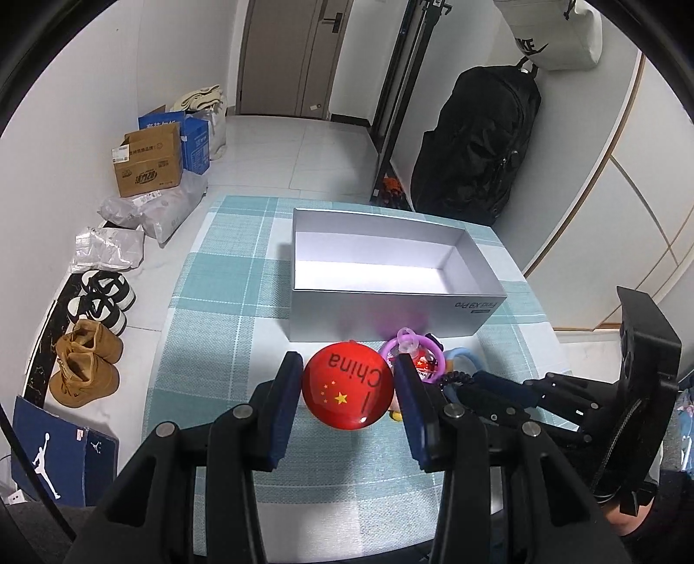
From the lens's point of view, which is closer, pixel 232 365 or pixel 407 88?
pixel 232 365

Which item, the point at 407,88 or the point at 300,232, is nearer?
the point at 300,232

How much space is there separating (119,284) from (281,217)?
0.620m

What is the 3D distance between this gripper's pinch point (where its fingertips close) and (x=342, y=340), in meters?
0.084

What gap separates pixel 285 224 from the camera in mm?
301

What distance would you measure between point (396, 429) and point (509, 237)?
532 mm

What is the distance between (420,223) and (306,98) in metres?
2.311

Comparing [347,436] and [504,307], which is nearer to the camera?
[347,436]

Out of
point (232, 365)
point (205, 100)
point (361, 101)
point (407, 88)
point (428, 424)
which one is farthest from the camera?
point (361, 101)

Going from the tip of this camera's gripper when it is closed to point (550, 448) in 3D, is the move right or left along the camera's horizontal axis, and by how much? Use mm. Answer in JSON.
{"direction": "right", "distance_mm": 56}

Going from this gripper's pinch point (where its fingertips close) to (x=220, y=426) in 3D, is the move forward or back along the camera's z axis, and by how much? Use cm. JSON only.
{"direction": "back", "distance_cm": 6.5}

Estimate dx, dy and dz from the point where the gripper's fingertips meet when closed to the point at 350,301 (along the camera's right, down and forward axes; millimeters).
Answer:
(3, -32, 46)

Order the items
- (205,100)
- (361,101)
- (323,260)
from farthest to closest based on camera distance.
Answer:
(361,101) > (205,100) > (323,260)

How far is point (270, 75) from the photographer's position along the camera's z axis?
161.1cm

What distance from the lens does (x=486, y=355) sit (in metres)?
0.235

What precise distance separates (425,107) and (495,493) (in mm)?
1287

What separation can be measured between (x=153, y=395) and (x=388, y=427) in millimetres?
176

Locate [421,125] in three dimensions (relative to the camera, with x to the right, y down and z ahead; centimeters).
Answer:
(33.8, -76.3, 98.4)

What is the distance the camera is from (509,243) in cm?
51.9

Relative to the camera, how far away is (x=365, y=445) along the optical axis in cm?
16.5

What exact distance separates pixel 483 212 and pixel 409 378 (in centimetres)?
53.4

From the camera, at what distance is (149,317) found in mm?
608

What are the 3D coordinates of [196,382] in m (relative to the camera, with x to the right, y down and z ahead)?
(-0.109, 0.063, 0.166)

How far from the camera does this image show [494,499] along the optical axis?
0.471 ft

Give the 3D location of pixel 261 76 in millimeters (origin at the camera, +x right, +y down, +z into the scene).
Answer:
(-715, -1866, 1605)

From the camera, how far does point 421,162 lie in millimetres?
618

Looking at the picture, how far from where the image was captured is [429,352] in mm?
218
